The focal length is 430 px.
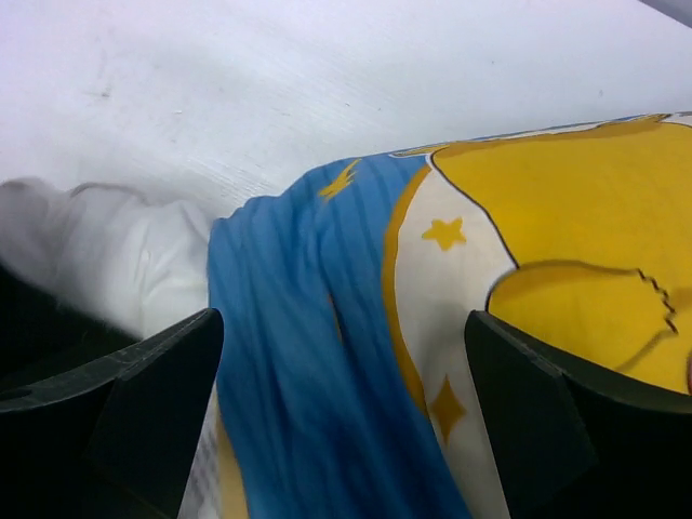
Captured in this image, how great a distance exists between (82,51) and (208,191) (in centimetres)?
15.0

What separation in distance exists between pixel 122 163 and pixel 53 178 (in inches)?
2.13

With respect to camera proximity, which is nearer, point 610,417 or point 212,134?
point 610,417

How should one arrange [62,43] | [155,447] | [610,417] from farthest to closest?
1. [62,43]
2. [155,447]
3. [610,417]

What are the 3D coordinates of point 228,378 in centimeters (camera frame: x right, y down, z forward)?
(-4.5, 4.7, 16.5)

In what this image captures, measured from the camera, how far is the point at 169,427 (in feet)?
0.347

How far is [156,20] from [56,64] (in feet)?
0.281

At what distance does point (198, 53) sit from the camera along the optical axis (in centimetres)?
34.0

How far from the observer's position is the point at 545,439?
87mm

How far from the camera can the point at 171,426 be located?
0.107m

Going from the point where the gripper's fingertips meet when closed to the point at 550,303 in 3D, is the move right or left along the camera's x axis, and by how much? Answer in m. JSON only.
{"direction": "right", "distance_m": 0.072}

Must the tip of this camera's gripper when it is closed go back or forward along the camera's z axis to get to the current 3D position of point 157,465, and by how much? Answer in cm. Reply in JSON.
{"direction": "back", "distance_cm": 5.0}

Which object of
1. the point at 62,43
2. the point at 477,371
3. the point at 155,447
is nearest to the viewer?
the point at 155,447

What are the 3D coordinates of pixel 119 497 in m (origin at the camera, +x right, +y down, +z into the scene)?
(-0.045, 0.048, 0.083)

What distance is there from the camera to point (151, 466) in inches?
3.79

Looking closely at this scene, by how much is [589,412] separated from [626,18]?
0.424m

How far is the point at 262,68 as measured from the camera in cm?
34.3

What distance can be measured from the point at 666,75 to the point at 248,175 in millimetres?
367

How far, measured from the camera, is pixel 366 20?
349 millimetres

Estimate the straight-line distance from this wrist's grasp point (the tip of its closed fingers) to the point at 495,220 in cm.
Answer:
6.6

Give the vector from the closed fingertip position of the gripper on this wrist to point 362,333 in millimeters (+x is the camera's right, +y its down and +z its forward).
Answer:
(10, 9, 6)

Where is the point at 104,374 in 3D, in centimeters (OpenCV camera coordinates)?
(-4.9, 2.4, 8.7)

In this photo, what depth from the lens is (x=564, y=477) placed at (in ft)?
0.259

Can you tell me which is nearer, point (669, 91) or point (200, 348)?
point (200, 348)

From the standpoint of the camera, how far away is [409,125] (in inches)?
13.77

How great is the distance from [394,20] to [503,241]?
27.9 centimetres
